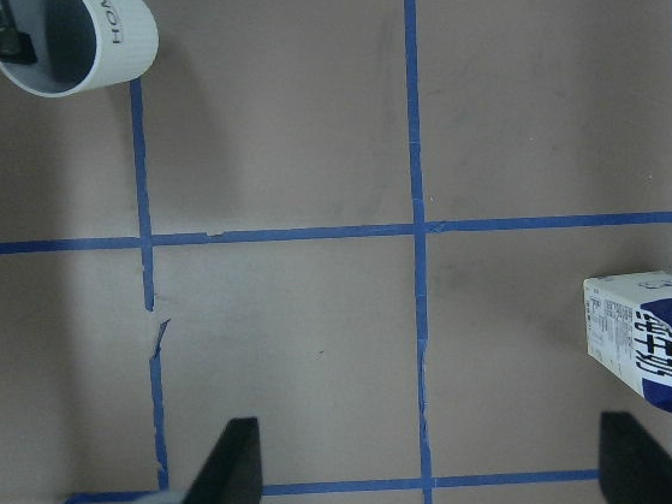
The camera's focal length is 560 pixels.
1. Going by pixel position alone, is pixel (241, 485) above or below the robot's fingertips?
Below.
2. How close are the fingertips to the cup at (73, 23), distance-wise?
About 42.8 centimeters.
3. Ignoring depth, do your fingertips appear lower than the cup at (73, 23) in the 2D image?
Yes.
